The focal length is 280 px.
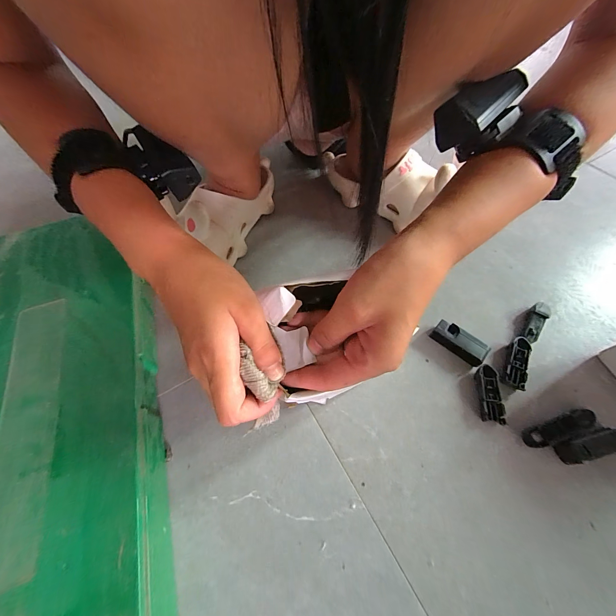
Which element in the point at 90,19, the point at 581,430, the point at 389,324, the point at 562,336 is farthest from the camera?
the point at 562,336

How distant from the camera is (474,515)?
0.822 ft

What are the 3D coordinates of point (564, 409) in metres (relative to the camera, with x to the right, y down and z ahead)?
(0.259, 0.102, 0.285)

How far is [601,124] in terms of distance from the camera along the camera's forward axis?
185 millimetres

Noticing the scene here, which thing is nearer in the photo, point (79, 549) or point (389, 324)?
point (389, 324)

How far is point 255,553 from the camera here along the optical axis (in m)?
0.24

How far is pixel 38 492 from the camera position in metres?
0.23

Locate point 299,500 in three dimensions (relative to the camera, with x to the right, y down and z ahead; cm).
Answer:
(-0.8, 17.7, 25.9)

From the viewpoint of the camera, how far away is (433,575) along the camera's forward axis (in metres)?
0.23

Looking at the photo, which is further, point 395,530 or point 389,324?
point 395,530

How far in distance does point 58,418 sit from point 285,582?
9.59 inches

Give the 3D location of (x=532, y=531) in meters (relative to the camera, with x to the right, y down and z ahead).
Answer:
(0.192, 0.191, 0.241)

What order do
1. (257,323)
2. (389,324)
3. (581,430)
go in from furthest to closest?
(581,430) → (257,323) → (389,324)

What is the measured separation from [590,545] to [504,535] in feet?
0.22

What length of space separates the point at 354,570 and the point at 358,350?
0.19 metres

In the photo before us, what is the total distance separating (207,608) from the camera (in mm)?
225

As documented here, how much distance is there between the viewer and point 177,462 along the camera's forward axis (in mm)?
279

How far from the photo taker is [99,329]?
11.87 inches

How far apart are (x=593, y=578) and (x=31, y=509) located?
17.53 inches

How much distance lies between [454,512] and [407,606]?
7.9cm

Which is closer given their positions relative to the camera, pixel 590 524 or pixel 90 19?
pixel 90 19

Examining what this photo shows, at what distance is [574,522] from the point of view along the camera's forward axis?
0.24m

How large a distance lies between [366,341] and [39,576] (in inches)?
11.08
